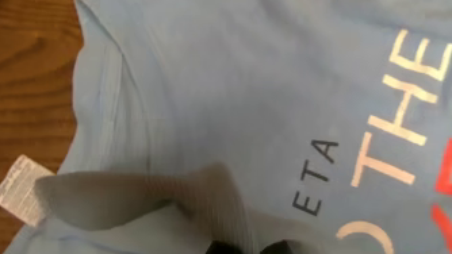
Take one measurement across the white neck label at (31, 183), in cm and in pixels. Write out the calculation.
Physical size ~ 2.9 cm
Edges: (12, 215), (43, 166)
Size in the image = sqrt((43 - 12)**2 + (215 - 166)**2) = 58 px
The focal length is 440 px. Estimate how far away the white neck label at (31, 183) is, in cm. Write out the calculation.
Depth = focal length * physical size / size in the image = 440 * 2.9 / 58 = 22.0 cm
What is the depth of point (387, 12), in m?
0.249
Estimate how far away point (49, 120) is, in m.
0.235
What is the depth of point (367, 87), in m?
0.241
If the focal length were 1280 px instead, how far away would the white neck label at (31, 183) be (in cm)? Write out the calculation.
Depth = focal length * physical size / size in the image = 1280 * 2.9 / 58 = 64.0 cm
